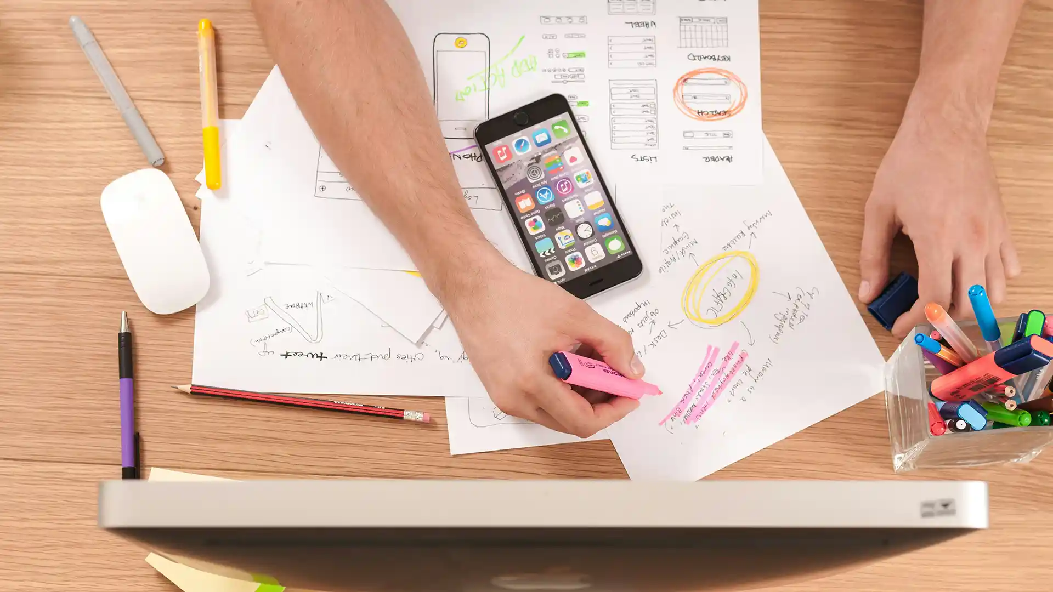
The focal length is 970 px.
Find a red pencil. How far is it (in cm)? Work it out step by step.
Position in the image: (307, 402)
Endpoints: (173, 387), (430, 418)
Size in the image = √((430 − 173)² + (418 − 387)²) = 259 px
Real size ≈ 18.1 cm
Distance = focal length × real size ÷ size in the image = 970 × 18.1 ÷ 259 = 67.8 cm
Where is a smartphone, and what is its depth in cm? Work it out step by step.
Position in the image: (557, 197)
Endpoints: (511, 111), (605, 288)
Size in the image = √((605 − 511)² + (288 − 111)²) = 200 px
Real size ≈ 14.7 cm
Distance = focal length × real size ÷ size in the image = 970 × 14.7 ÷ 200 = 71.3 cm
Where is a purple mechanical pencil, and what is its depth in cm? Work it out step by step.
Position in the image: (128, 407)
Endpoints: (123, 312), (130, 478)
Size in the image = √((130 − 123)² + (478 − 312)²) = 166 px
Real size ≈ 11.5 cm
Distance = focal length × real size ÷ size in the image = 970 × 11.5 ÷ 166 = 67.2 cm
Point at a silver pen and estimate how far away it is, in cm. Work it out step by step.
Position in the image: (117, 92)
Endpoints: (72, 17), (160, 164)
Size in the image = √((160 − 72)² + (164 − 17)²) = 171 px
Real size ≈ 12.8 cm
Distance = focal length × real size ÷ size in the image = 970 × 12.8 ÷ 171 = 72.6 cm
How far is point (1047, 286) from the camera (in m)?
0.699
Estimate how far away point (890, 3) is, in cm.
74.8
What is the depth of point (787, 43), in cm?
74.1
